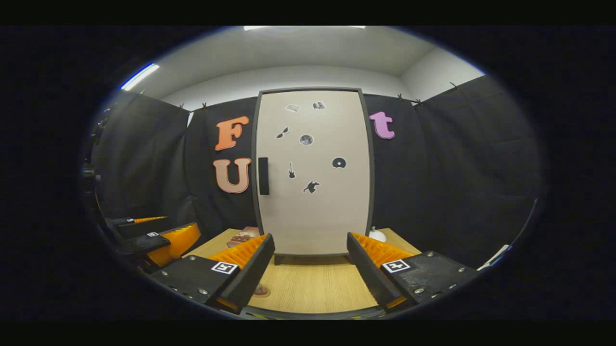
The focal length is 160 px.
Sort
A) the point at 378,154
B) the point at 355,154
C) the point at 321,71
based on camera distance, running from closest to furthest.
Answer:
the point at 355,154
the point at 378,154
the point at 321,71

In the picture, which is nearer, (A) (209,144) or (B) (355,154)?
(B) (355,154)

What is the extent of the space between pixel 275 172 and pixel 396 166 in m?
0.940

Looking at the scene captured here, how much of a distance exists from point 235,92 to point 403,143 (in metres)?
1.841

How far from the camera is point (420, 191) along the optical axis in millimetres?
971

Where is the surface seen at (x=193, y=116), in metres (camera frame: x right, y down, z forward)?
(-1.118, -0.668, 1.056)

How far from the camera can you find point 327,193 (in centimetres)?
54.0

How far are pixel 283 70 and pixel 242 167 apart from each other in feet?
4.635

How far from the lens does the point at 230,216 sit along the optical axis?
1138mm

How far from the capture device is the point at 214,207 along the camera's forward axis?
1140 mm

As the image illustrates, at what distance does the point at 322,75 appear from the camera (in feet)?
4.781

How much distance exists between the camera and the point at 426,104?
2.634 ft

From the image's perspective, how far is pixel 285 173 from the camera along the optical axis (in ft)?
1.783

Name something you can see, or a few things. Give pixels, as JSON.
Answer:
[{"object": "coaster", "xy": [262, 290]}, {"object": "shut cabinet door", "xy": [313, 173]}]

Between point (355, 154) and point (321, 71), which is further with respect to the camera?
point (321, 71)

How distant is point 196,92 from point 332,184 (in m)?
2.223

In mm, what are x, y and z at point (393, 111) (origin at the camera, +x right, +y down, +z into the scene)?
(717, -628, 1040)

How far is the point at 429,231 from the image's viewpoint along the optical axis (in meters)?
0.852
